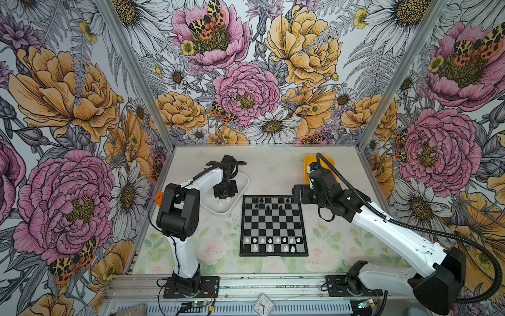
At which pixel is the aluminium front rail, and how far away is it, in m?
(298, 287), 0.766 m
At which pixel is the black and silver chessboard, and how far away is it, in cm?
(277, 228), 89.3 cm
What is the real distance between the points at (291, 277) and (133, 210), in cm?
74.7
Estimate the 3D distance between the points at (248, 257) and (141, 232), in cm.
52.8
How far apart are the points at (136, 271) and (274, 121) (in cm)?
95.6
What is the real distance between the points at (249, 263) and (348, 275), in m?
0.367
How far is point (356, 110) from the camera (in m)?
1.104
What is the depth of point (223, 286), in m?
0.766
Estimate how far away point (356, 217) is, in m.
0.514
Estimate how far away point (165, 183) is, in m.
1.071
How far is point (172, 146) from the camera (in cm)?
126.4
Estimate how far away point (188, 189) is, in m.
0.545
